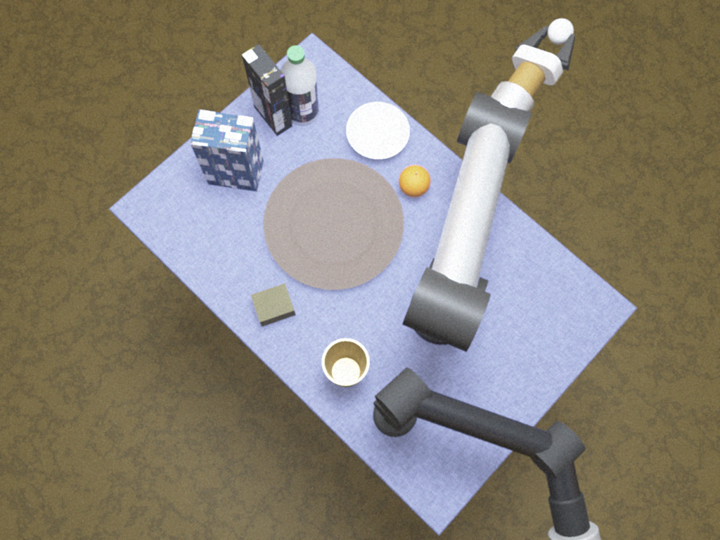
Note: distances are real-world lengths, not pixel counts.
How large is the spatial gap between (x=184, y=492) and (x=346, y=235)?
111.1cm

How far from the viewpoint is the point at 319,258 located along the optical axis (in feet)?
4.560

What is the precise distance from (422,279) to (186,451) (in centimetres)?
137.6

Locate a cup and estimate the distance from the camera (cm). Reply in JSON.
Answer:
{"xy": [345, 362], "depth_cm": 133.1}

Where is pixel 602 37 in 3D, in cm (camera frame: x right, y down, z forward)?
(85.5, -81.8, 259.6)

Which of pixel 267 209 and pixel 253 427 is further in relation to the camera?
pixel 253 427

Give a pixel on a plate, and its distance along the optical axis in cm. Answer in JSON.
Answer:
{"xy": [333, 223], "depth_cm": 141.1}

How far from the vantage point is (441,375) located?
1.331m

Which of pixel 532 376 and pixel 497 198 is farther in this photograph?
pixel 532 376

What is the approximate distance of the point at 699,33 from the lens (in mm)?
2607

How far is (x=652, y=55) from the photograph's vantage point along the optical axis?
101.43 inches

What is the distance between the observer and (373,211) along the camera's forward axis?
1.419 metres

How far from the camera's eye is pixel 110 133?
2.456 meters

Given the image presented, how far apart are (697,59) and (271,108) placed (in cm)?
185.6

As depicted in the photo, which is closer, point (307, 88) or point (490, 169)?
point (490, 169)

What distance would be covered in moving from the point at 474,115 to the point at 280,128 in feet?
1.376

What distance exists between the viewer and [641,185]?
2.427 m

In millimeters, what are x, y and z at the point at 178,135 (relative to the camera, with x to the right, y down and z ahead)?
(-606, -449, 2458)

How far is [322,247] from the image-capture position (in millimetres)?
1397
